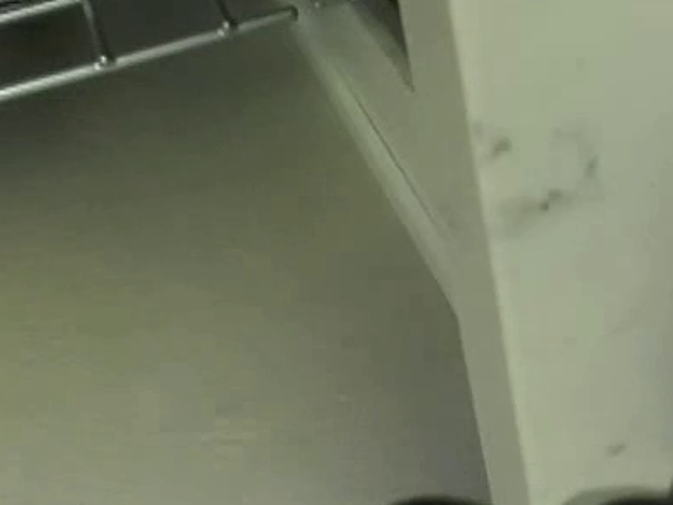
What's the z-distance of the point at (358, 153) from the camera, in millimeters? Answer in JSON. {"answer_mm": 569}
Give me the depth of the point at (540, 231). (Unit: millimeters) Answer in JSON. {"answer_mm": 240}
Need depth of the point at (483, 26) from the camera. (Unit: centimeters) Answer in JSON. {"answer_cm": 21.7}
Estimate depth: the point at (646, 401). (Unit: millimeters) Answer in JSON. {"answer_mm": 269}
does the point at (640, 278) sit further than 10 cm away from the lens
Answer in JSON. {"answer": true}
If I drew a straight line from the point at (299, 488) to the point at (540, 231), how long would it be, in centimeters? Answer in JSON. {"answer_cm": 22.5}
